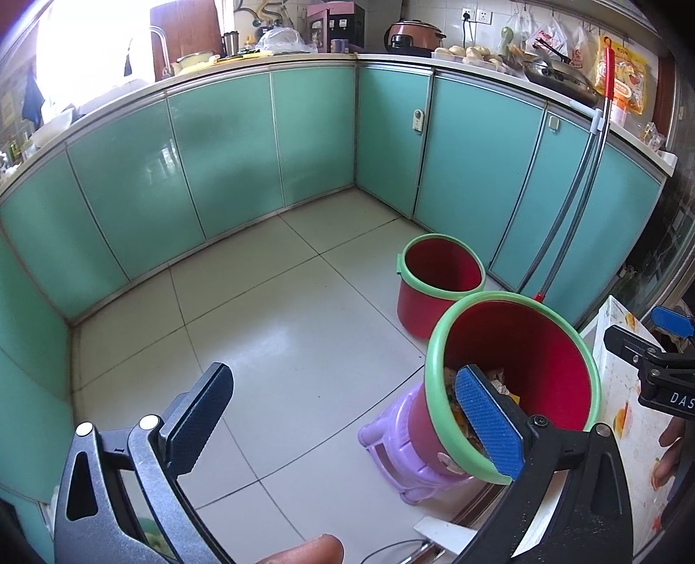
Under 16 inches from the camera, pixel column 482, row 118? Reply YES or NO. NO
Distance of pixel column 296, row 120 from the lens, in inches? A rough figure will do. 38 inches
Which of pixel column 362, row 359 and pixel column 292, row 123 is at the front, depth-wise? pixel column 362, row 359
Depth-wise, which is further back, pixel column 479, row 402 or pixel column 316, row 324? pixel column 316, row 324
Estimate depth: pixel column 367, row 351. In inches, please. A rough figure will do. 31 inches
